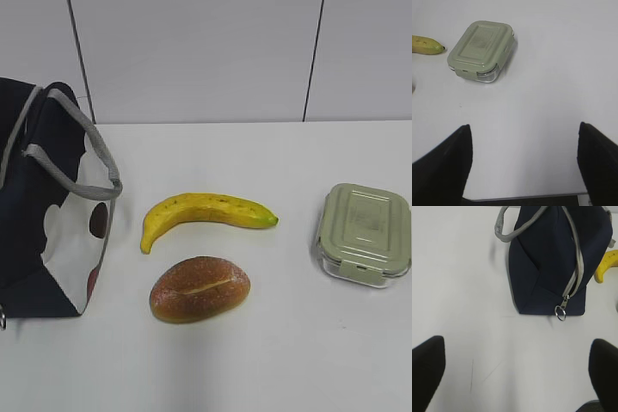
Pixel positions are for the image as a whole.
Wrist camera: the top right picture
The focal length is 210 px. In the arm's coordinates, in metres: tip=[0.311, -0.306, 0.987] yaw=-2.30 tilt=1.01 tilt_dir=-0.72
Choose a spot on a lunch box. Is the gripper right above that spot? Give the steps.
Lunch box: at (480, 51)
Spot straight below the gripper: (523, 196)
Gap right in the picture ≈ -0.080 m
Gap up in the picture ≈ 0.249 m
Picture right, in the arm's axes = (cos(yaw), sin(yaw)) = (cos(-2.30), sin(-2.30)) = (-0.666, -0.746)
Picture up, in the arm's axes = (-sin(yaw), cos(yaw)) = (0.746, -0.666)
Move = gap right × picture right + gap up × picture up = -0.080 × (-0.666, -0.746) + 0.249 × (0.746, -0.666) = (0.239, -0.106) m
Goal = tip + move = (0.311, -0.306) + (0.239, -0.106) = (0.550, -0.412) m
Distance to move = √(0.239² + (-0.106)²) = 0.261 m
Lined up (within 0.02 m)? 0.261 ≥ 0.02, so no
